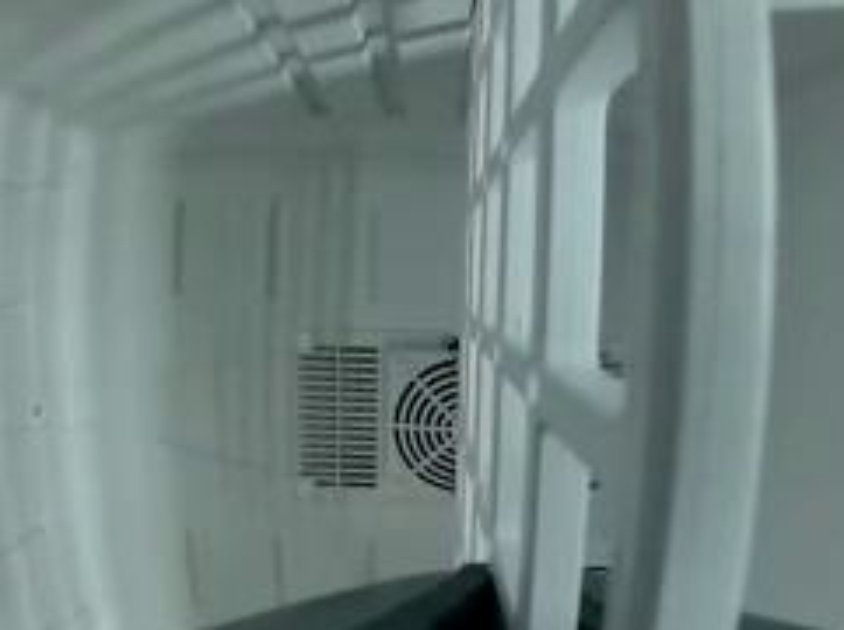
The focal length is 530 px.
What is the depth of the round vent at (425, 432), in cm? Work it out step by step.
Actual size ≈ 6.9 cm
Opposite edges: (425, 369), (425, 481)
Size in the image = 481 − 369 = 112 px
Depth = focal length × actual size / size in the image = 530 × 6.9 / 112 = 32.7 cm
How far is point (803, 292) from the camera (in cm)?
21.0
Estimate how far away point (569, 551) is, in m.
0.080
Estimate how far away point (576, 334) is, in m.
0.077
